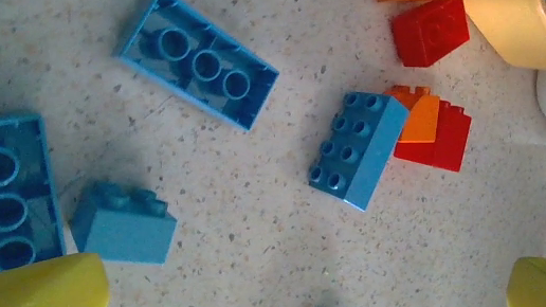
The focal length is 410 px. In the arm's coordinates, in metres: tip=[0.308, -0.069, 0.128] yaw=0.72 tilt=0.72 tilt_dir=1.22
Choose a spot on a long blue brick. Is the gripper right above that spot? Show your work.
Long blue brick: pixel (197, 59)
Going straight down, the gripper lands at: (148, 170)
Error right in the picture ~ 0.019 m
Error up in the picture ~ 0.049 m
Picture right, in the arm's axes = (cos(yaw), sin(yaw)) = (cos(0.72), sin(0.72)) = (0.752, 0.659)
Picture up, in the arm's axes = (-sin(yaw), cos(yaw)) = (-0.659, 0.752)
Move = error right * picture right + error up * picture up = 0.019 * (0.752, 0.659) + 0.049 * (-0.659, 0.752) = (-0.018, 0.049) m
Target = tip + move = (0.308, -0.069) + (-0.018, 0.049) = (0.290, -0.020) m
Distance to move = sqrt((-0.018)**2 + 0.049**2) = 0.052 m
Lined up (within 0.02 m)? 0.052 >= 0.02, so no
